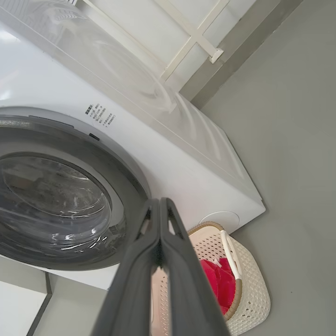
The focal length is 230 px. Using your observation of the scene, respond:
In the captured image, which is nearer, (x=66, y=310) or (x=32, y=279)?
(x=66, y=310)

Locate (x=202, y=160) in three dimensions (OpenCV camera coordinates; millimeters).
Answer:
(64, -15, 455)

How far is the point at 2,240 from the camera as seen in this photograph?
53.3 centimetres

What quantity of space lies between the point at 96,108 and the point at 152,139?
0.358 feet

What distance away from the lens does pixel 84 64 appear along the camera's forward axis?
0.38 m

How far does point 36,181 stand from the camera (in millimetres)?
463

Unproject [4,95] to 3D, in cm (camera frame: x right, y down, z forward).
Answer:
(-26.4, -11.7, 34.6)

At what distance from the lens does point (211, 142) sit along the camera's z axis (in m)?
0.57

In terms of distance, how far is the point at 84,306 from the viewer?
1218 millimetres

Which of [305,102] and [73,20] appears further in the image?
[305,102]

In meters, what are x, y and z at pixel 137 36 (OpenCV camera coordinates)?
(-0.145, -0.609, 1.051)

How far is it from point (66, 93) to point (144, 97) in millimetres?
157

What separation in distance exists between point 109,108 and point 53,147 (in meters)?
0.11

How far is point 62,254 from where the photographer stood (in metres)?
0.58

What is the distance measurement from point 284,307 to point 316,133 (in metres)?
0.41

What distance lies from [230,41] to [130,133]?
3.162 ft

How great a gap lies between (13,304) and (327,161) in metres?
2.02

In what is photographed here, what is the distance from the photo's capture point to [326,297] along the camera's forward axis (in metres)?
0.41

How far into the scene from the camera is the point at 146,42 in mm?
1070

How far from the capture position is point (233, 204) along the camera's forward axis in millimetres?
526

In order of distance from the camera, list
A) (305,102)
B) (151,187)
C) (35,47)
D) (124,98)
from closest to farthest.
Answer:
(35,47)
(124,98)
(151,187)
(305,102)

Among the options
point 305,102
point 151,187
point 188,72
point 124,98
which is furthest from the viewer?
point 188,72

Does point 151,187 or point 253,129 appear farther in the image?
point 253,129
